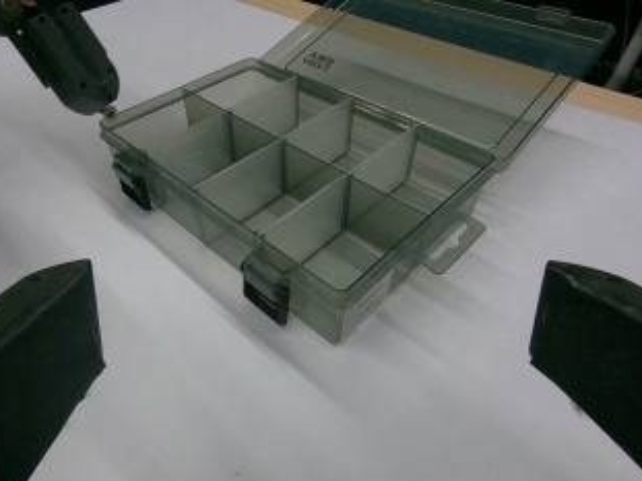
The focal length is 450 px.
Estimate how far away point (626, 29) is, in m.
1.39
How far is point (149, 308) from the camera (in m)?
0.23
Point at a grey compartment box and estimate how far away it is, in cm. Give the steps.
Pixel: (387, 126)
Endpoints: (201, 241), (609, 29)
Size in pixels = √((609 - 201)² + (241 - 29)²) = 460 px
Physical size ≈ 26.9 cm
Distance from the camera = focal length × physical size / size in pixels = 450 × 26.9 / 460 = 26.3 cm
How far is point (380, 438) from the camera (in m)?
0.18
